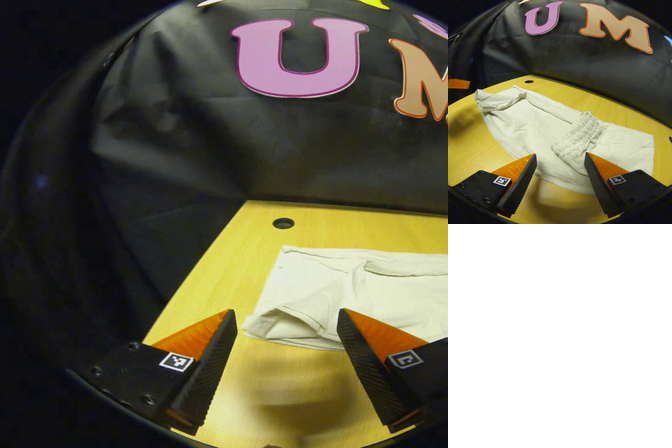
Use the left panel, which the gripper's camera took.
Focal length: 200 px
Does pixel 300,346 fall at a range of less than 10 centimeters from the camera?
No
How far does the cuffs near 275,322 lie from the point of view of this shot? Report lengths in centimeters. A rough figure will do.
The depth is 21 centimeters.
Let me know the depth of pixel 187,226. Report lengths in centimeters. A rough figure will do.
The camera is 60 centimeters from pixel 187,226.
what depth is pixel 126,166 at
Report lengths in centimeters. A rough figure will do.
It's roughly 52 centimeters from the lens.
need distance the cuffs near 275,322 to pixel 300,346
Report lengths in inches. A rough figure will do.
I get 2 inches.
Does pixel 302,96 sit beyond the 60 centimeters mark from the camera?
No
